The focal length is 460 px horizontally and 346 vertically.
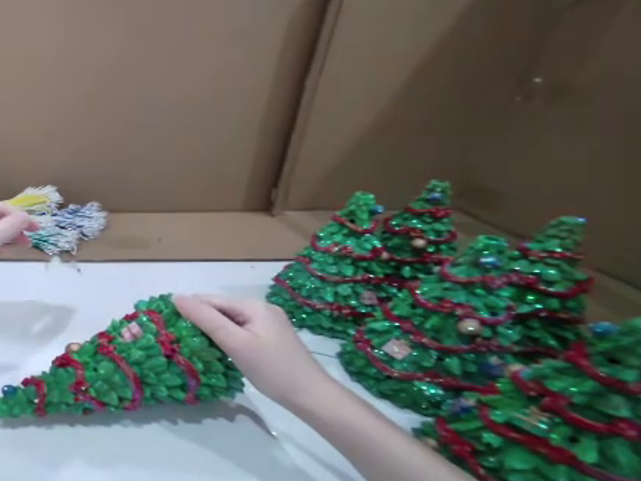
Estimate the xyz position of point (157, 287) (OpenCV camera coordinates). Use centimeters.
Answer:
(-15.4, 7.7, 53.6)

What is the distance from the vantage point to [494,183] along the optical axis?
36.27 inches

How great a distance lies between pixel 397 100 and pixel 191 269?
425mm

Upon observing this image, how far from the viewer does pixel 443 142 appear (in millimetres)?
845

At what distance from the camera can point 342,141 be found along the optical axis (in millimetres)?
783

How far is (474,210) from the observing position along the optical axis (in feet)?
3.102

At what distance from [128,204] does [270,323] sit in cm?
43.0

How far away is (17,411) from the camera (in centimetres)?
29.1

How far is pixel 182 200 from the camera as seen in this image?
73.9cm

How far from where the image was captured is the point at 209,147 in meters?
0.702

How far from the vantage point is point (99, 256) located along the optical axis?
0.557m

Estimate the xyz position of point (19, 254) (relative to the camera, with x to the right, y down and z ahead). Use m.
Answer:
(-0.330, 0.038, 0.519)

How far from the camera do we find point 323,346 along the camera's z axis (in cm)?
51.1

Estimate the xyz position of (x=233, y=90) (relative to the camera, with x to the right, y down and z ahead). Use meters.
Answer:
(-0.086, -0.266, 0.664)

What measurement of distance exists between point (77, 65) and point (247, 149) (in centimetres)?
29.6
